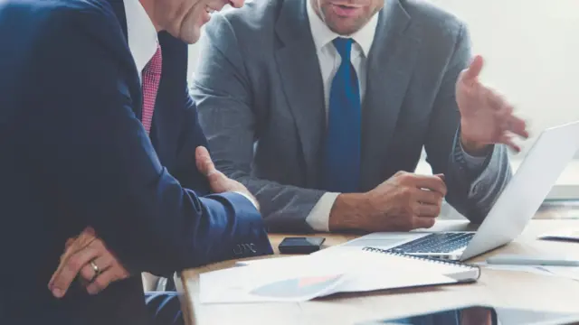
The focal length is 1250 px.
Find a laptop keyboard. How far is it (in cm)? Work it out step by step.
Location: (436, 243)
Endpoints: (391, 249), (471, 237)
Apparent span = sqrt((471 - 391)**2 + (249 - 237)**2) = 81 px
Actual span ~ 14.5 cm
Depth = focal length * actual span / apparent span = 1250 * 14.5 / 81 = 223.8 cm
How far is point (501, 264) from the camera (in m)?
2.065
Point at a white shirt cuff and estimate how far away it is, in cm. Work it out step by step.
Location: (321, 212)
Endpoints: (314, 229), (330, 193)
Apparent span = sqrt((330 - 314)**2 + (229 - 193)**2) = 39 px
Actual span ~ 7.8 cm
Depth = focal length * actual span / apparent span = 1250 * 7.8 / 39 = 250.0 cm
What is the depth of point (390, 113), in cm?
279.7
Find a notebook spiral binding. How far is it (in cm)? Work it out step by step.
Location: (420, 257)
Endpoints: (362, 248), (479, 267)
Apparent span = sqrt((479 - 362)**2 + (267 - 248)**2) = 119 px
Actual span ~ 19.2 cm
Depth = focal length * actual span / apparent span = 1250 * 19.2 / 119 = 201.7 cm
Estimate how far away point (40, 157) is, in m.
1.965
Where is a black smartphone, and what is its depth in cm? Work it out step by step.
Location: (300, 245)
Endpoints: (278, 246), (325, 240)
Apparent span = sqrt((325 - 278)**2 + (246 - 240)**2) = 47 px
Actual span ~ 8.4 cm
Depth = focal length * actual span / apparent span = 1250 * 8.4 / 47 = 223.4 cm
